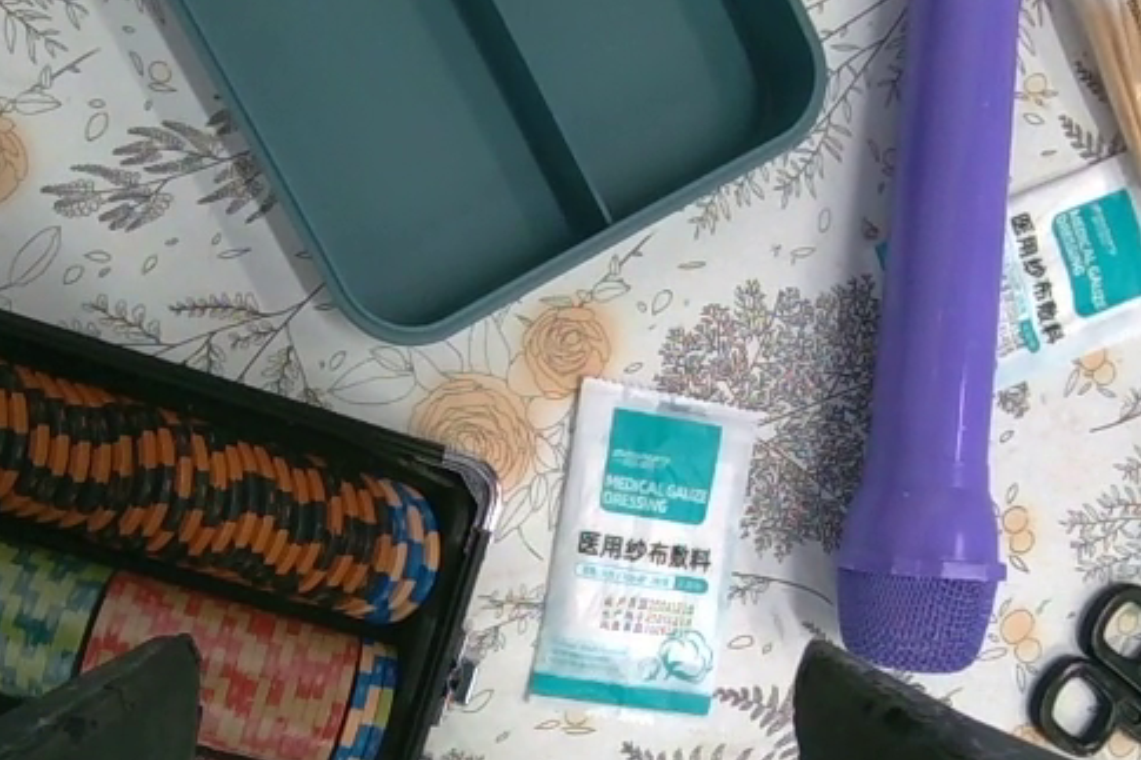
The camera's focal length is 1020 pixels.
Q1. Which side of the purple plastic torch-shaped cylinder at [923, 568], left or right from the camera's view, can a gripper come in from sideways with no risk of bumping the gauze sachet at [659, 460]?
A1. right

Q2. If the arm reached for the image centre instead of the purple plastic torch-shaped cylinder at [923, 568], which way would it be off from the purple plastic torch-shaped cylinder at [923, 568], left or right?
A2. left

